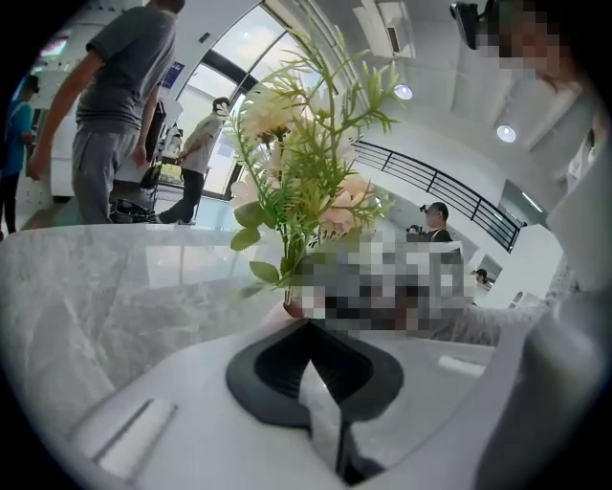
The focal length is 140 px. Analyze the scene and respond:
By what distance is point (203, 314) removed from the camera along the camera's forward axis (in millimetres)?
204

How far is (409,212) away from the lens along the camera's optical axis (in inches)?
159.76

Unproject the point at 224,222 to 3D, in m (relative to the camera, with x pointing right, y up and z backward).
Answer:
(-1.392, 0.411, -2.197)

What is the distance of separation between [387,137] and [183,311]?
227.55 inches

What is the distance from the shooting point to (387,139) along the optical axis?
12.069ft

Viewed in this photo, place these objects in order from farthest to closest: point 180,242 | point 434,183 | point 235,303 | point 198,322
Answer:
point 434,183, point 180,242, point 235,303, point 198,322

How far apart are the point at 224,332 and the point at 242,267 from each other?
19.9cm

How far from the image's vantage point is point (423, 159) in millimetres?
3202

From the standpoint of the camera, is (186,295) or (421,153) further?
(421,153)

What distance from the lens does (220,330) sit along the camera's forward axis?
0.649 feet

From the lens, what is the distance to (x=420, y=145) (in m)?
3.176

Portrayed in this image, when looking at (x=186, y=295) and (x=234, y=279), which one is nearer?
(x=186, y=295)

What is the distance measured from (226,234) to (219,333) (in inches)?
14.14

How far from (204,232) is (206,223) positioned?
1911 millimetres

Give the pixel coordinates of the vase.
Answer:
(290, 304)

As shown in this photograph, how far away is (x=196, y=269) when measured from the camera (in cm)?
27.8

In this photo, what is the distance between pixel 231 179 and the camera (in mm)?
2922

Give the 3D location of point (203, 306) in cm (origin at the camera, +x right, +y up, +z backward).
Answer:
(-18.8, -10.7, -21.6)
